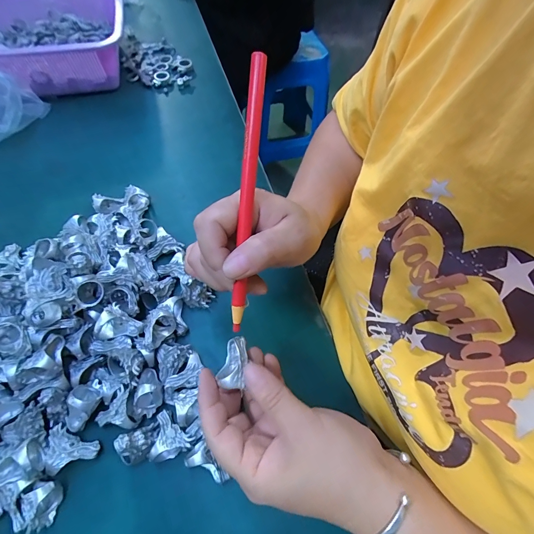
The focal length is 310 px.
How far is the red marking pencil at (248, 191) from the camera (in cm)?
19.3
